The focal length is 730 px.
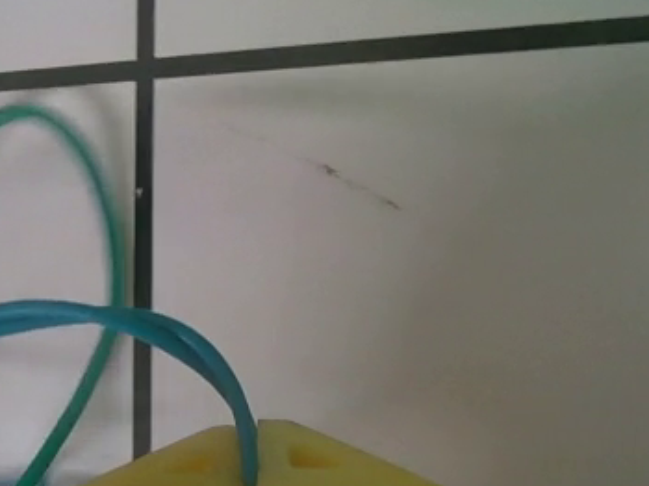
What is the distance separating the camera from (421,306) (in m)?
0.121

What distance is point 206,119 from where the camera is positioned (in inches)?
5.09

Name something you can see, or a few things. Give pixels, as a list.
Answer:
- blue cable (28,314)

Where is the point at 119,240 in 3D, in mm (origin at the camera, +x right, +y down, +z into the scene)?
(-38, 0, 134)

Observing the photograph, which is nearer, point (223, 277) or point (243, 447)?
point (243, 447)

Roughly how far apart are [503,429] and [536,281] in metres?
0.023

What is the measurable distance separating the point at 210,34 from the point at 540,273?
6.9cm

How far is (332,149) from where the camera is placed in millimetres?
124

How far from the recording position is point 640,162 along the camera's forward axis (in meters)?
0.112

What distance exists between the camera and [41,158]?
0.138m

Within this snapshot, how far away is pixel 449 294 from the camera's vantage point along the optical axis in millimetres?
120

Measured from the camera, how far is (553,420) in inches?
4.58

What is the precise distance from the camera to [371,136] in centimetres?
12.2

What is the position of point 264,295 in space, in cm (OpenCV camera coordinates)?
(-1.1, 0.9, 12.7)

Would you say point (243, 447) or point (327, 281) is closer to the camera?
point (243, 447)

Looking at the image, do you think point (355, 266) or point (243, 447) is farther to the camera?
point (355, 266)

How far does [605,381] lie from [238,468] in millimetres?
62

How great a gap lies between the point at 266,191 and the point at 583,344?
0.180ft
